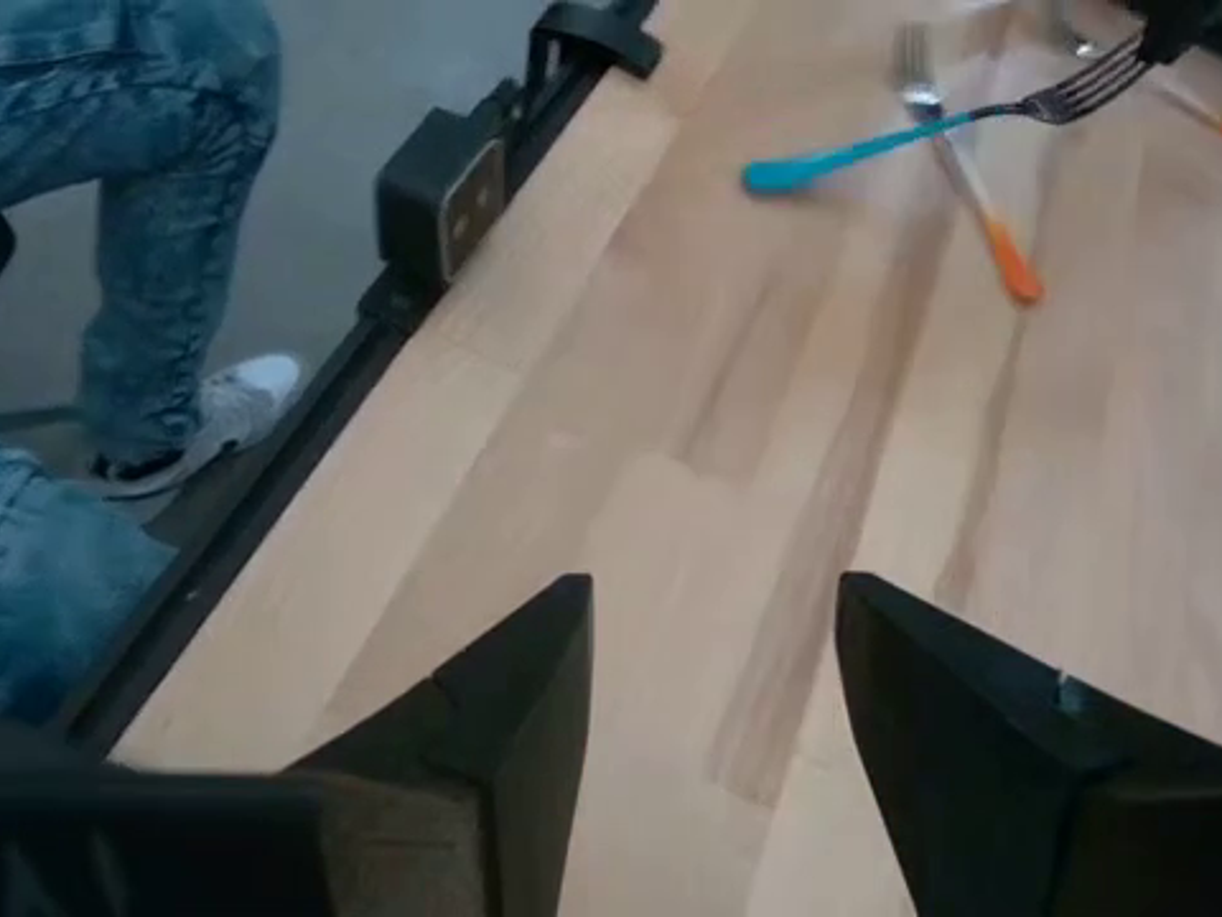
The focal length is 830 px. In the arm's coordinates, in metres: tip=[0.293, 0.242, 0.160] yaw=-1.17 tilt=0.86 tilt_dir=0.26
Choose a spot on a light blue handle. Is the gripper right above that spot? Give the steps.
Light blue handle: at (772, 177)
Going straight down, the gripper lands at: (577, 779)
Error right in the image ≈ 0.082 m
Error up in the image ≈ 0.271 m
Image right, in the arm's axes = (cos(yaw), sin(yaw)) = (cos(-1.17), sin(-1.17)) = (0.390, -0.921)
Image up, in the arm's axes = (-sin(yaw), cos(yaw)) = (0.921, 0.390)
Move = error right × image right + error up × image up = 0.082 × (0.390, -0.921) + 0.271 × (0.921, 0.390) = (0.282, 0.030) m
Goal = tip + move = (0.293, 0.242) + (0.282, 0.030) = (0.575, 0.272) m
Length of the move = √(0.282² + 0.030²) = 0.284 m
Lined up (within 0.02 m)? 0.284 ≥ 0.02, so no
